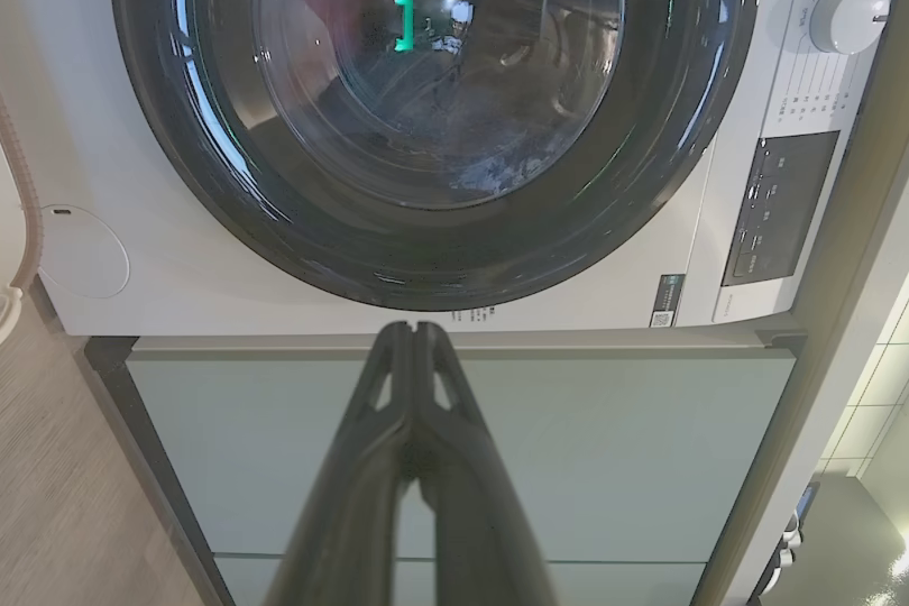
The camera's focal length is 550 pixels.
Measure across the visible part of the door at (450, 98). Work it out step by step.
True size ≈ 46.9 cm
Edges: (137, 98), (732, 98)
Size in the image = 732 − 137 = 595 px
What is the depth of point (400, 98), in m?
0.481
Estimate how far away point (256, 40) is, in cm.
44.4
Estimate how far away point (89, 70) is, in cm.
46.9
